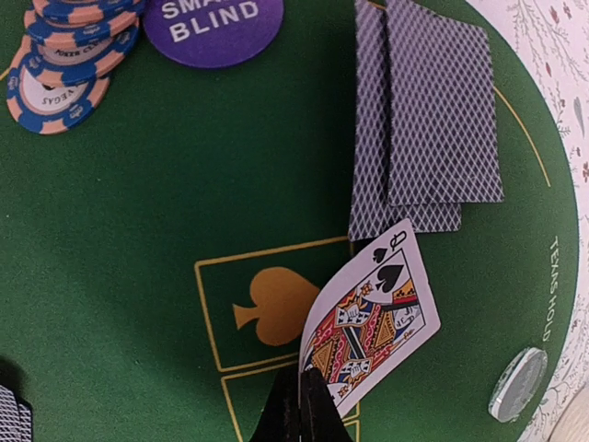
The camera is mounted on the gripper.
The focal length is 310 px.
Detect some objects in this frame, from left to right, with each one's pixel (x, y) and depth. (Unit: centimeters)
- blue and orange poker chip: [51, 67]; 6.4 cm
- blue and orange poker chip: [74, 40]; 6.0 cm
- face-down playing card: [371, 213]; 10.4 cm
- face-down playing card: [377, 309]; 10.5 cm
- face-down playing card: [444, 136]; 10.8 cm

